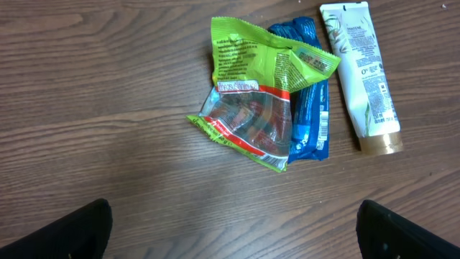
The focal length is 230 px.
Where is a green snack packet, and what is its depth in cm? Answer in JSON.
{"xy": [267, 65], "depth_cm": 24.7}
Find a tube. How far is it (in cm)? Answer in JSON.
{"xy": [346, 15], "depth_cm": 31.2}
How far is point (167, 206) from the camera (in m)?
0.280
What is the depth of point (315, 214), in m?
0.314
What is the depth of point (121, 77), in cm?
27.6
